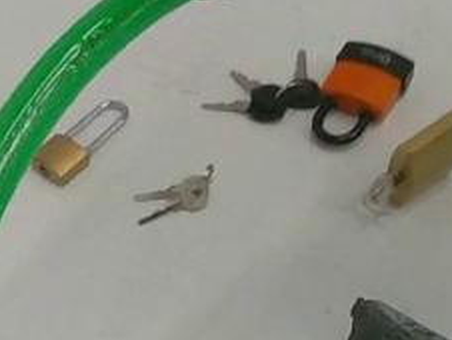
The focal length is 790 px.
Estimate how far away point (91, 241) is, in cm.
46.6
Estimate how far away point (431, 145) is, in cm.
41.1
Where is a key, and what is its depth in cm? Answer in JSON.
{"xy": [301, 93], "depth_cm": 49.5}
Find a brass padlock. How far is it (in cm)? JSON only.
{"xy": [61, 159], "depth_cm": 49.0}
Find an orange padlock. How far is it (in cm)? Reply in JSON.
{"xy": [369, 79], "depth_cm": 47.5}
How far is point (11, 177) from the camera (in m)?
0.18
